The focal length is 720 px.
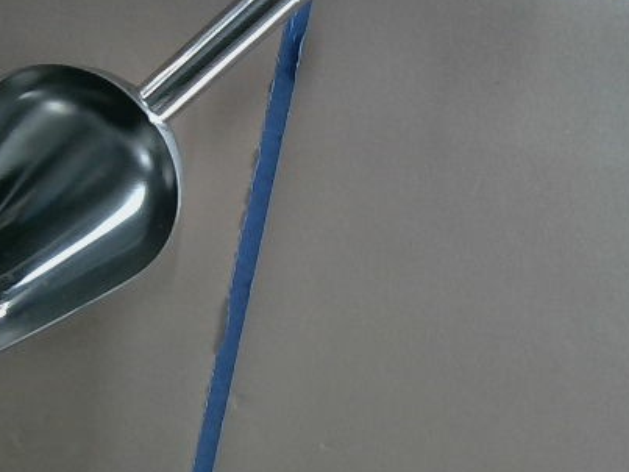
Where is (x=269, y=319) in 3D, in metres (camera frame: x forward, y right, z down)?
(0.350, -0.022, 0.041)

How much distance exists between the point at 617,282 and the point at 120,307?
0.24m

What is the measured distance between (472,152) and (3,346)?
0.777 ft

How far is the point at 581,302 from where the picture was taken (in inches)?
14.26

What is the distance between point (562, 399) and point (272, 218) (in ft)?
0.56

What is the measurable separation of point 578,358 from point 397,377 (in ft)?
0.29

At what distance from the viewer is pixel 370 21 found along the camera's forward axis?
32.8 cm

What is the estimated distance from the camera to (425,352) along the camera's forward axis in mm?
360

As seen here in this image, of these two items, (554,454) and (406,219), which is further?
(554,454)

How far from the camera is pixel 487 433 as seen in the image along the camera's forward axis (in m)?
0.37

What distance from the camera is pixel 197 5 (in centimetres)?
32.0

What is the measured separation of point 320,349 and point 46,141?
0.530 feet

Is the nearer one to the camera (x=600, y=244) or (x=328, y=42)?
(x=328, y=42)

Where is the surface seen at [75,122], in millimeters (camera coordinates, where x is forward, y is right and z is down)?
(287, -97, -46)

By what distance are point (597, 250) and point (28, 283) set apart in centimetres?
26.6

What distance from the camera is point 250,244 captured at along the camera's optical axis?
13.50 inches

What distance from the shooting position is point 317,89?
332 millimetres

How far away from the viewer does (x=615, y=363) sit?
1.212ft

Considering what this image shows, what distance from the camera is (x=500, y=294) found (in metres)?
0.36

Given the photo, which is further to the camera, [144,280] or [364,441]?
[364,441]

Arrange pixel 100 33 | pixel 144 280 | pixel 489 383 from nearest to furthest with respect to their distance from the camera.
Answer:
pixel 100 33 → pixel 144 280 → pixel 489 383

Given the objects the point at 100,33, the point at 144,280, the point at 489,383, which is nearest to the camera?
the point at 100,33

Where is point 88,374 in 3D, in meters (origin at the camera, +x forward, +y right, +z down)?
(0.347, -0.111, 0.068)
